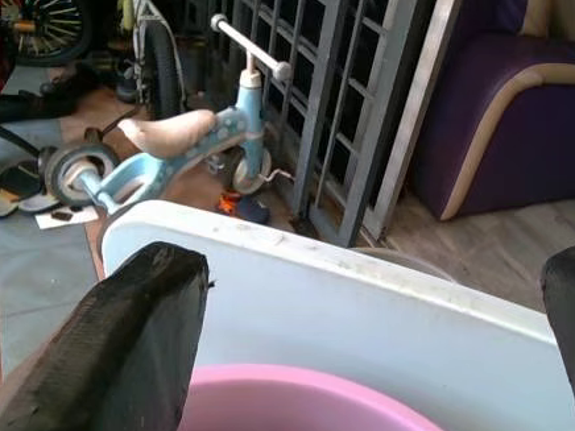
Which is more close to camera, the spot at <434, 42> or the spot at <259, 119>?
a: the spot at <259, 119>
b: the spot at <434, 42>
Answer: b
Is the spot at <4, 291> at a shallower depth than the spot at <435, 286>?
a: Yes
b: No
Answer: b
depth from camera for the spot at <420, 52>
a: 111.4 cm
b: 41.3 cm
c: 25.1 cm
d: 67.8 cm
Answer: a
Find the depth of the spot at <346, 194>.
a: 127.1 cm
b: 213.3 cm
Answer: a
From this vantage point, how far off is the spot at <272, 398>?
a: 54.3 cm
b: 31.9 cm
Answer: b
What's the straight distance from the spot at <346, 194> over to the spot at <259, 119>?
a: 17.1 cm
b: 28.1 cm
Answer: b
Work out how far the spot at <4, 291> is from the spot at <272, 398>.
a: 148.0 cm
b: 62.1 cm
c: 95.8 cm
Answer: c
